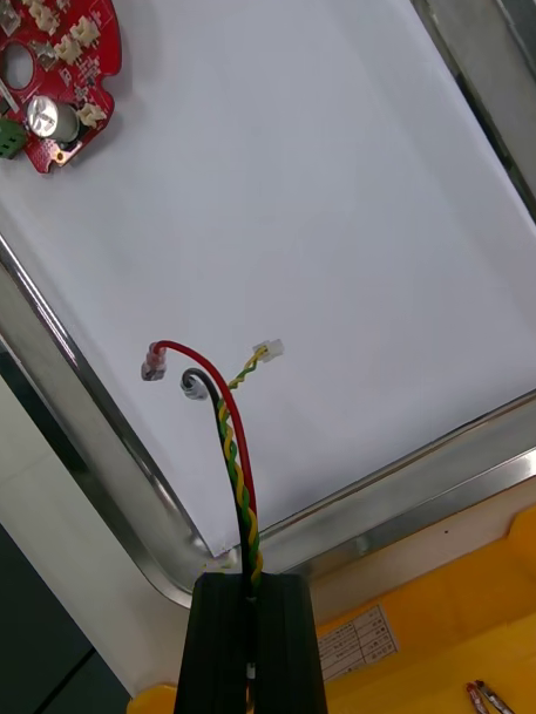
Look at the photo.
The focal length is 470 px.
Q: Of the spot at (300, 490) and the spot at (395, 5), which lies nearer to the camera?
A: spot at (395, 5)
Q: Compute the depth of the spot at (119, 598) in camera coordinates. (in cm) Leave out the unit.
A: 27
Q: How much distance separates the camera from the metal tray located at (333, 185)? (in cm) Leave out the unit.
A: 21
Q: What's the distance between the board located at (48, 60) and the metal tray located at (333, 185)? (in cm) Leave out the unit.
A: 14
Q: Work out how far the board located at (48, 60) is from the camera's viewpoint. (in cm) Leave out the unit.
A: 20
